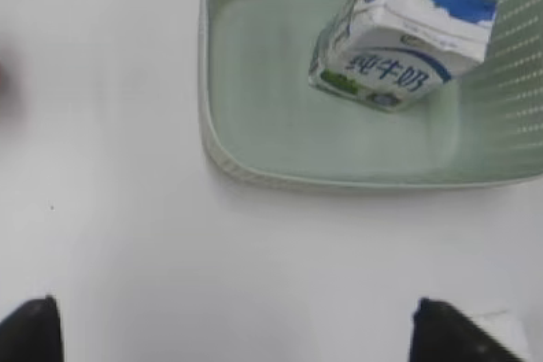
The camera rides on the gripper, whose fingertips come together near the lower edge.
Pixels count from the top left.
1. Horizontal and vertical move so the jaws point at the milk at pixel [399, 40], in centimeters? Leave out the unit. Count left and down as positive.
[-9.1, -1.1]
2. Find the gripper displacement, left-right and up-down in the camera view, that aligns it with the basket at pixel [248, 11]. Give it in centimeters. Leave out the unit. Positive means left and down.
[-1.2, -1.3]
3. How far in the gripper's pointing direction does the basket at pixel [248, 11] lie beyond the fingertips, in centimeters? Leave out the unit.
36.8
